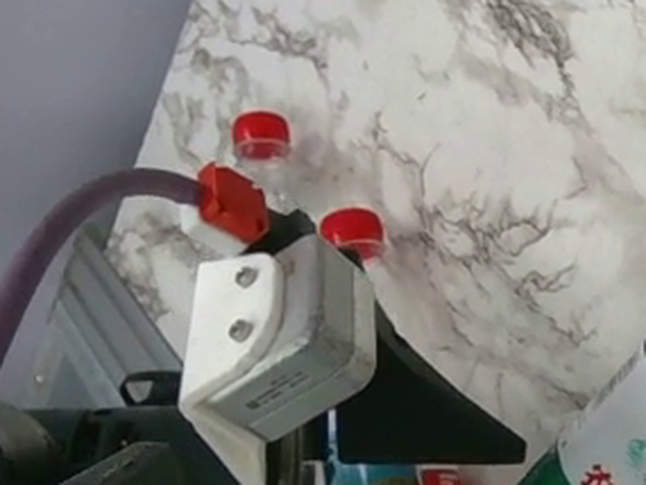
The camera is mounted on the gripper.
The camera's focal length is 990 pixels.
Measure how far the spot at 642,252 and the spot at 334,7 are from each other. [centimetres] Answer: 27.9cm.
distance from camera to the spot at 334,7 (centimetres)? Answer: 60.3cm.
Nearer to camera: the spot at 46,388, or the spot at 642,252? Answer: The spot at 642,252.
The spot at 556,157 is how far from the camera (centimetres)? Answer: 44.3cm.
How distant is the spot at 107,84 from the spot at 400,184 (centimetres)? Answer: 33.9cm.
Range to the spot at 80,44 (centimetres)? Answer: 76.9cm.
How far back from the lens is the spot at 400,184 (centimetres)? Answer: 53.0cm.
